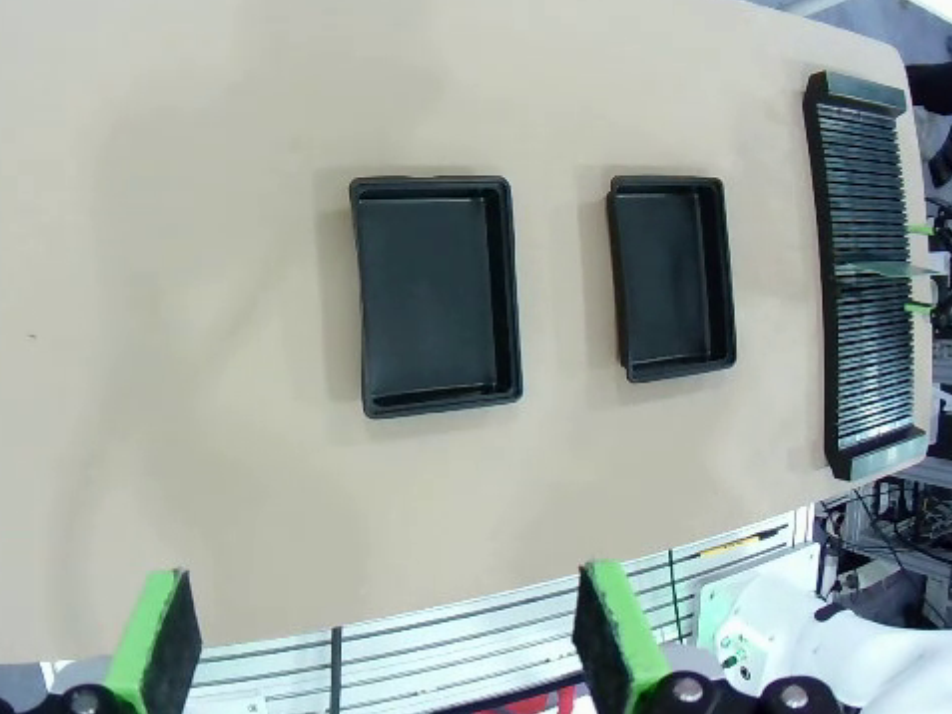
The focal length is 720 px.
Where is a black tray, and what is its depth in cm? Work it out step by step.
Position in the image: (432, 236)
Edges: (429, 178), (443, 409)
Apparent span = sqrt((443 - 429)**2 + (409 - 178)**2) = 231 px
Real span ~ 18.8 cm
Depth = focal length * real span / apparent span = 720 * 18.8 / 231 = 58.6 cm
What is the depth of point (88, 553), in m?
0.538
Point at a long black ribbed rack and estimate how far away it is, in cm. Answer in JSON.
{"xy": [871, 431], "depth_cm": 75.1}
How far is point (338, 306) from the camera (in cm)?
58.1
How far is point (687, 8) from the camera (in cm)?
66.1
